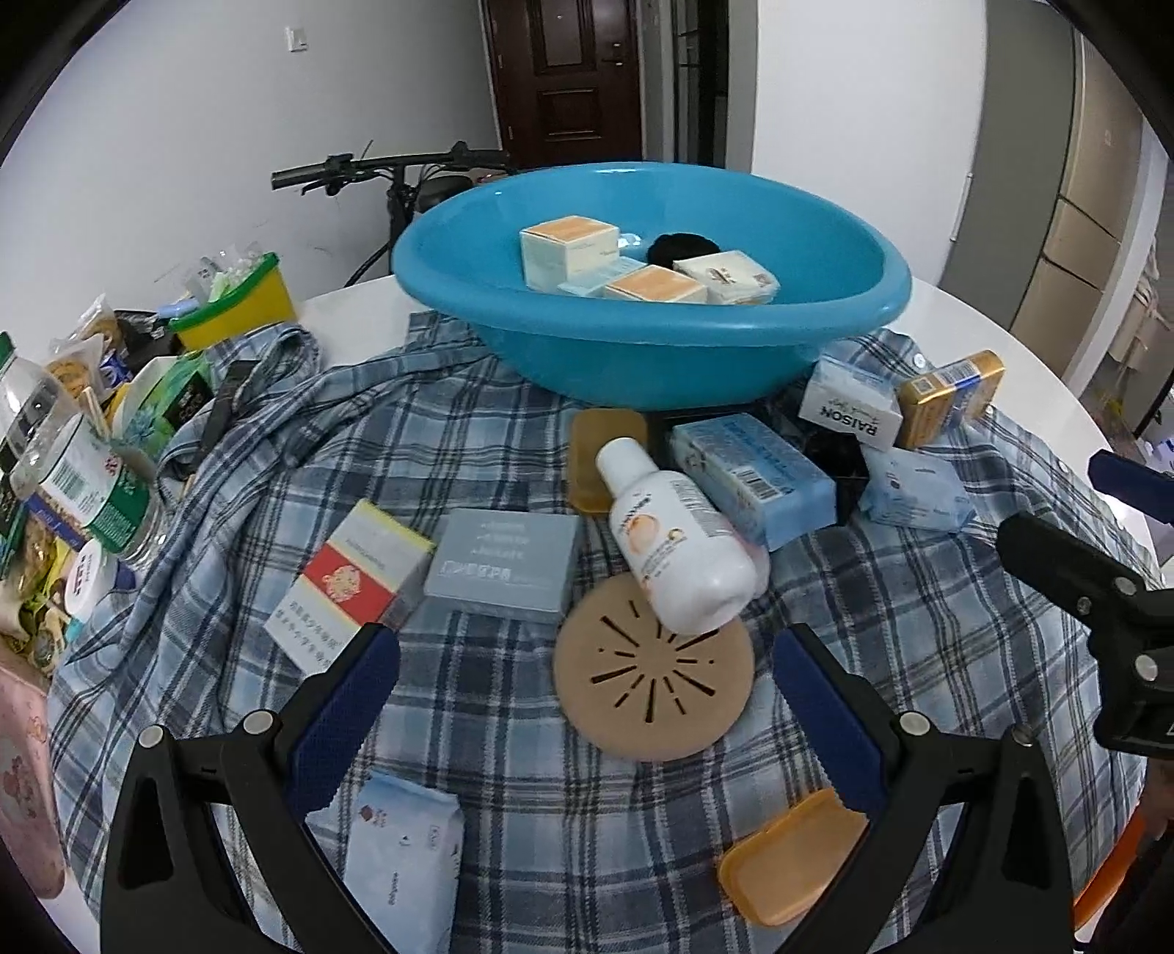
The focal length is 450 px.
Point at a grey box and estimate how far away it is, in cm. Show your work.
Location: (505, 563)
Endpoints: (492, 613), (515, 511)
Apparent span = √((515 − 492)² + (613 − 511)²) = 105 px
True span ≈ 4.8 cm
Distance = focal length × true span ÷ apparent span = 450 × 4.8 ÷ 105 = 20.6 cm
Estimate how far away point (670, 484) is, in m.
0.168
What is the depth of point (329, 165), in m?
0.526
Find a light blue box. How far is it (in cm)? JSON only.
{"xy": [757, 478], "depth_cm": 17.7}
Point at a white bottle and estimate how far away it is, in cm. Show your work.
Location: (676, 537)
Endpoints: (631, 570), (706, 498)
Apparent span = √((706 − 631)² + (570 − 498)²) = 104 px
True span ≈ 3.8 cm
Distance = focal length × true span ÷ apparent span = 450 × 3.8 ÷ 104 = 16.4 cm
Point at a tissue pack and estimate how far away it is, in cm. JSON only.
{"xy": [405, 852], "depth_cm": 11.8}
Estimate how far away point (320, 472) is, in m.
0.231
